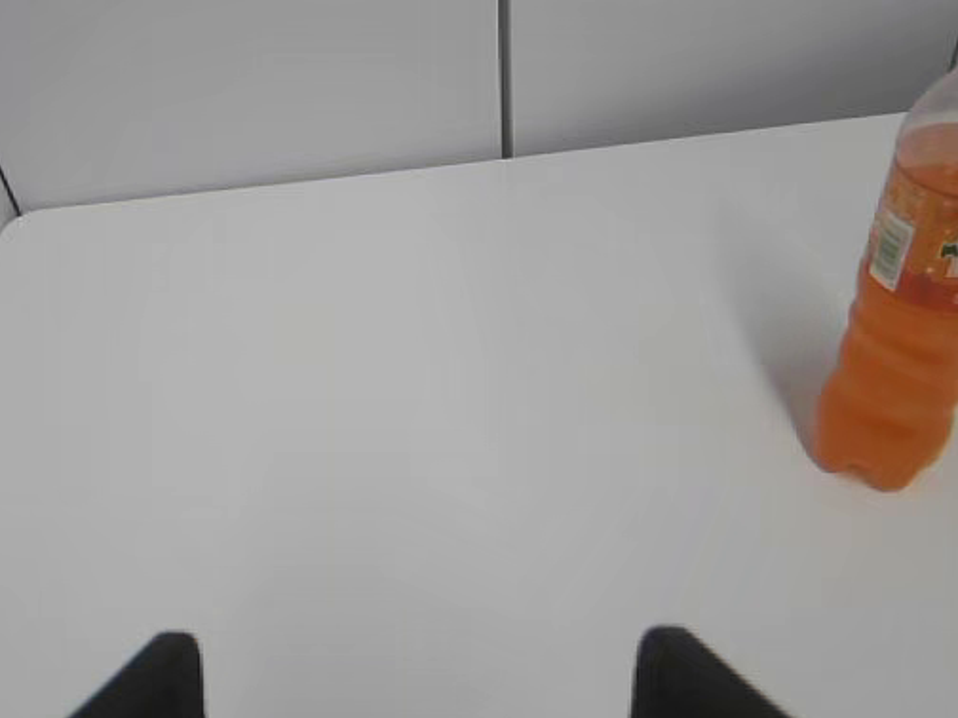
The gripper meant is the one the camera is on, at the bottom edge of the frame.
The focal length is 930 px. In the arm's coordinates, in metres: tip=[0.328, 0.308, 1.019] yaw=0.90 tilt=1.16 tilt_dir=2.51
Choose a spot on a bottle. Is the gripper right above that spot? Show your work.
Bottle: at (930, 295)
Spot straight below the gripper: below the image
Gap right in the image ≈ 0.208 m
Gap up in the image ≈ 0.261 m
Image right, in the arm's axes = (cos(yaw), sin(yaw)) = (cos(0.90), sin(0.90)) = (0.622, 0.783)
Image up, in the arm's axes = (-sin(yaw), cos(yaw)) = (-0.783, 0.622)
Move = gap right × image right + gap up × image up = 0.208 × (0.622, 0.783) + 0.261 × (-0.783, 0.622) = (-0.075, 0.325) m
Goal = tip + move = (0.328, 0.308) + (-0.075, 0.325) = (0.253, 0.633) m
Length of the move = √((-0.075)² + 0.325²) = 0.334 m
Lined up (within 0.02 m)? 0.334 ≥ 0.02, so no
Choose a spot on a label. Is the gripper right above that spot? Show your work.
Label: at (934, 242)
Spot straight below the gripper: below the image
Gap right in the image ≈ 0.203 m
Gap up in the image ≈ 0.264 m
Image right, in the arm's axes = (cos(yaw), sin(yaw)) = (cos(0.90), sin(0.90)) = (0.622, 0.783)
Image up, in the arm's axes = (-sin(yaw), cos(yaw)) = (-0.783, 0.622)
Move = gap right × image right + gap up × image up = 0.203 × (0.622, 0.783) + 0.264 × (-0.783, 0.622) = (-0.080, 0.323) m
Goal = tip + move = (0.328, 0.308) + (-0.080, 0.323) = (0.248, 0.631) m
Length of the move = √((-0.080)² + 0.323²) = 0.333 m
Lined up (within 0.02 m)? 0.333 ≥ 0.02, so no
